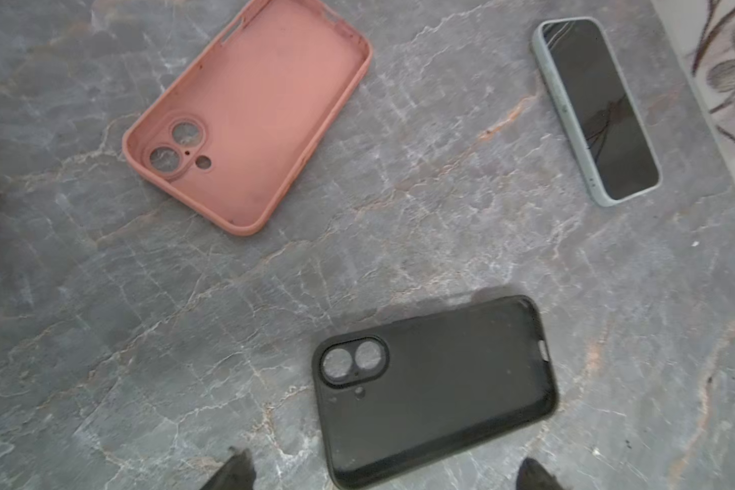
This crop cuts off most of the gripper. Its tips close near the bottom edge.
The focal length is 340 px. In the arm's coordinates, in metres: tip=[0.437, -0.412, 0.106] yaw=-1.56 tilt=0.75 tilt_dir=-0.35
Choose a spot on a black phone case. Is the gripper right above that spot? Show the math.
Black phone case: at (435, 390)
Going straight down, the gripper lands at: (328, 423)
Error right in the picture ~ 0.061 m
Error up in the picture ~ 0.013 m
Picture right, in the arm's axes = (cos(yaw), sin(yaw)) = (cos(-1.56), sin(-1.56)) = (0.011, -1.000)
Picture up, in the arm's axes = (-sin(yaw), cos(yaw)) = (1.000, 0.011)
Move = error right * picture right + error up * picture up = 0.061 * (0.011, -1.000) + 0.013 * (1.000, 0.011) = (0.014, -0.061) m
Goal = tip + move = (0.437, -0.412) + (0.014, -0.061) = (0.451, -0.473) m
Distance to move = sqrt(0.014**2 + (-0.061)**2) = 0.063 m
Lined up (within 0.02 m)? 0.063 >= 0.02, so no
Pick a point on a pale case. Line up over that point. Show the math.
Pale case: at (597, 106)
Going straight down, the gripper lands at: (328, 423)
Error right in the picture ~ 0.211 m
Error up in the picture ~ 0.219 m
Picture right, in the arm's axes = (cos(yaw), sin(yaw)) = (cos(-1.56), sin(-1.56)) = (0.011, -1.000)
Picture up, in the arm's axes = (-sin(yaw), cos(yaw)) = (1.000, 0.011)
Move = error right * picture right + error up * picture up = 0.211 * (0.011, -1.000) + 0.219 * (1.000, 0.011) = (0.221, -0.209) m
Goal = tip + move = (0.437, -0.412) + (0.221, -0.209) = (0.658, -0.621) m
Distance to move = sqrt(0.221**2 + (-0.209)**2) = 0.304 m
Lined up to begin with (within 0.02 m)? 0.304 >= 0.02, so no
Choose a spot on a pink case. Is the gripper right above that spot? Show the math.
Pink case: at (257, 112)
Going straight down, the gripper lands at: (328, 423)
Error right in the picture ~ -0.047 m
Error up in the picture ~ 0.162 m
Picture right, in the arm's axes = (cos(yaw), sin(yaw)) = (cos(-1.56), sin(-1.56)) = (0.011, -1.000)
Picture up, in the arm's axes = (-sin(yaw), cos(yaw)) = (1.000, 0.011)
Move = error right * picture right + error up * picture up = -0.047 * (0.011, -1.000) + 0.162 * (1.000, 0.011) = (0.161, 0.049) m
Goal = tip + move = (0.437, -0.412) + (0.161, 0.049) = (0.598, -0.363) m
Distance to move = sqrt(0.161**2 + 0.049**2) = 0.168 m
Lined up (within 0.02 m)? 0.168 >= 0.02, so no
